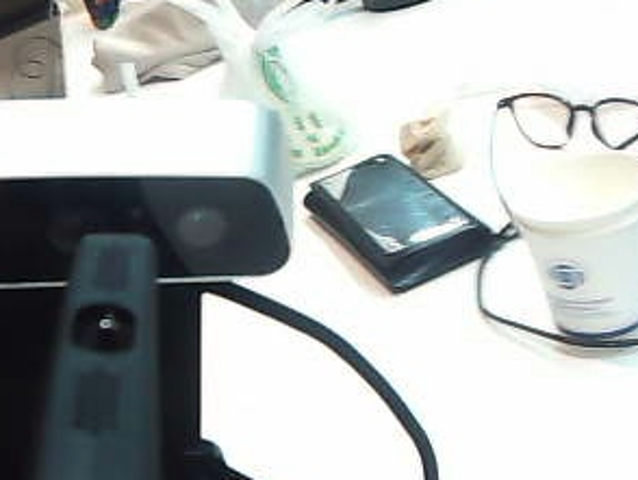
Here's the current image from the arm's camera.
Quick sanity check: the spot at 378,344 more than 1000 mm out from the camera? Answer yes or no.
no
Quick sanity check: the spot at 363,87 more than 700 mm out from the camera? Answer yes or no.
yes
Quick sanity check: the spot at 443,81 more than 520 mm out from the camera? Answer yes or no.
yes
Quick sanity check: the spot at 413,376 more than 1000 mm out from the camera? Answer yes or no.
no
